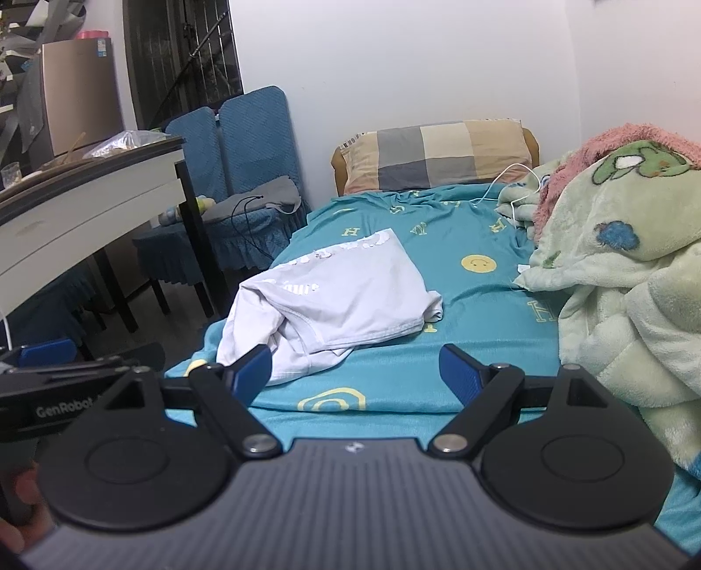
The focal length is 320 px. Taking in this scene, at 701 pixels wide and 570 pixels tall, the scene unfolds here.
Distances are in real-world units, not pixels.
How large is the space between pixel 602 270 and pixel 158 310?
5.989ft

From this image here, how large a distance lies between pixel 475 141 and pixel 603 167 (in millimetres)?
723

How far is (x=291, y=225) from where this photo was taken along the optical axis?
49.50 inches

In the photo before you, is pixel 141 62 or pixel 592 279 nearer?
pixel 592 279

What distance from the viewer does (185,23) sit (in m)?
1.35

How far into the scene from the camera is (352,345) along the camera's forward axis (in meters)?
0.41

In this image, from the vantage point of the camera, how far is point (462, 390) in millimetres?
107

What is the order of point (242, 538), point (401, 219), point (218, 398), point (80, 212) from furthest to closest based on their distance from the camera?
point (401, 219)
point (80, 212)
point (218, 398)
point (242, 538)

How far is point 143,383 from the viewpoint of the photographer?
7.3 cm

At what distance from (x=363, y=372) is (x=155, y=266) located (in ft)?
4.32

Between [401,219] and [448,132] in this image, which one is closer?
[401,219]

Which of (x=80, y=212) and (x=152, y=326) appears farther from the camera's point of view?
(x=152, y=326)

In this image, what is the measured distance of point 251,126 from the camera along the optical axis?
1403 mm

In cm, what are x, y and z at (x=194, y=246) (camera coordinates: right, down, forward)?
(-52.1, -7.2, 96.0)

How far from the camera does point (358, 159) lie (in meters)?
1.20

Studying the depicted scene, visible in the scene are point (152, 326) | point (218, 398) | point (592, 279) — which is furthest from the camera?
point (152, 326)

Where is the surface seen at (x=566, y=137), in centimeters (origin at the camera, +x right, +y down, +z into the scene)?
(91.3, -56.8, 111.6)

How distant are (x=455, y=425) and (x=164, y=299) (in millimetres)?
1724

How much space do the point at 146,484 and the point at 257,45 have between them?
171.4 cm

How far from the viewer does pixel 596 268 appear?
1.029ft

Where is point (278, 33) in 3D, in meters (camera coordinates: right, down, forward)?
(-0.365, -1.104, 1.212)

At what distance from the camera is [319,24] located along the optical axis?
116.1 centimetres

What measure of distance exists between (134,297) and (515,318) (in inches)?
81.62
